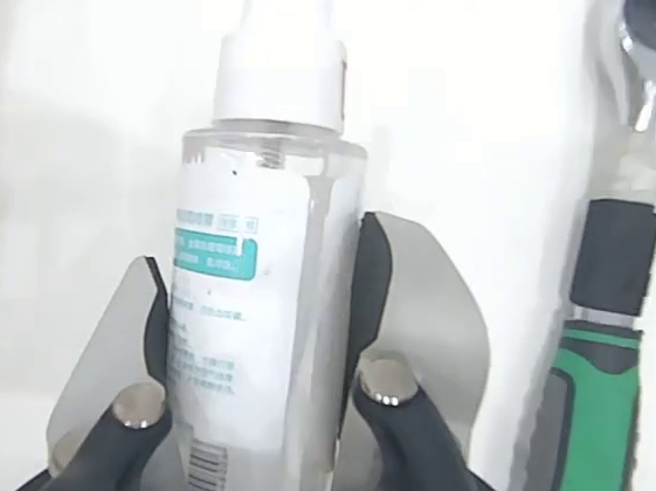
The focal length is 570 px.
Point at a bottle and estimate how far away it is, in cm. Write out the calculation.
Pixel: (273, 182)
Edge pixels: (175, 245), (352, 262)
Span in pixels = sqrt((352 - 175)^2 + (262 - 245)^2) = 178 px
True span: about 3.2 cm
Depth = focal length * true span / span in pixels = 570 * 3.2 / 178 = 10.2 cm
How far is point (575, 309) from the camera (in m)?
0.182
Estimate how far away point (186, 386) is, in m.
0.104
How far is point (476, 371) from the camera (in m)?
0.091
